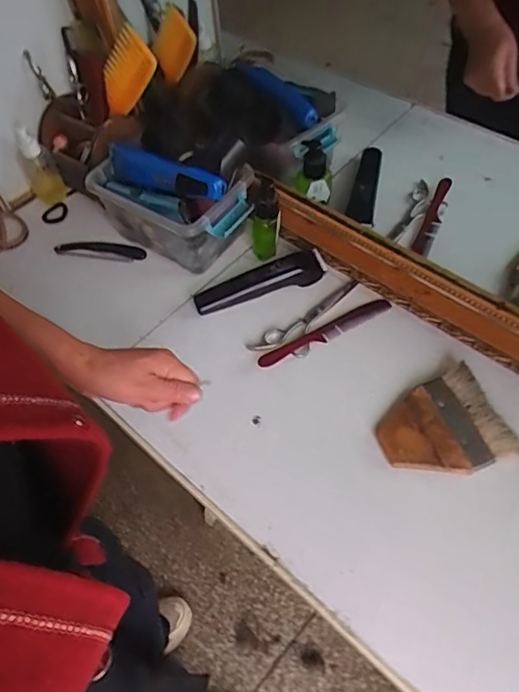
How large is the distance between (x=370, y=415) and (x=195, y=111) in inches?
20.31

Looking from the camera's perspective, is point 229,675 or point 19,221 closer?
point 19,221

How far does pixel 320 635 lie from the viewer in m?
1.118

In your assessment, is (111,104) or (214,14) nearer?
(111,104)

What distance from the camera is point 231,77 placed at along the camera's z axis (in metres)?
0.800

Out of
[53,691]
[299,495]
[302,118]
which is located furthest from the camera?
[302,118]

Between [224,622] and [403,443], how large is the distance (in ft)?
2.629

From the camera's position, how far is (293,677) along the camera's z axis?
1.082 meters

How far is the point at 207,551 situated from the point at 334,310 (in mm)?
779

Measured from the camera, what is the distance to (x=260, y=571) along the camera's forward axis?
118.9 cm

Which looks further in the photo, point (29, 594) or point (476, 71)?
point (476, 71)

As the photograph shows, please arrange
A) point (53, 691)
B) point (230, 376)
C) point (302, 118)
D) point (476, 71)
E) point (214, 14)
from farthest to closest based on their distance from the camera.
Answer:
1. point (214, 14)
2. point (476, 71)
3. point (302, 118)
4. point (230, 376)
5. point (53, 691)

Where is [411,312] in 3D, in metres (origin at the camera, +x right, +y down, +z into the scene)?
(0.188, -0.042, 0.662)

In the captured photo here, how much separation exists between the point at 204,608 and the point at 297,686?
0.794 ft

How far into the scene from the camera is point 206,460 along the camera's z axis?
0.575 meters

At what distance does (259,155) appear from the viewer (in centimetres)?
71.7

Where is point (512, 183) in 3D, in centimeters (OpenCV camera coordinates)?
(36.5, -23.6, 77.4)

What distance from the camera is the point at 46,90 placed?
76.0 cm

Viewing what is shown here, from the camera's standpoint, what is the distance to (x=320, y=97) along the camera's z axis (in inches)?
30.29

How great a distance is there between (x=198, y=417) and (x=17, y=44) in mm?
581

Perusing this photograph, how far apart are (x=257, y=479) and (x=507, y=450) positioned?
256 mm

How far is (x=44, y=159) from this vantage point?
0.811 metres

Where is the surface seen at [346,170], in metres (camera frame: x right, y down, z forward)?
(0.139, -0.279, 0.852)
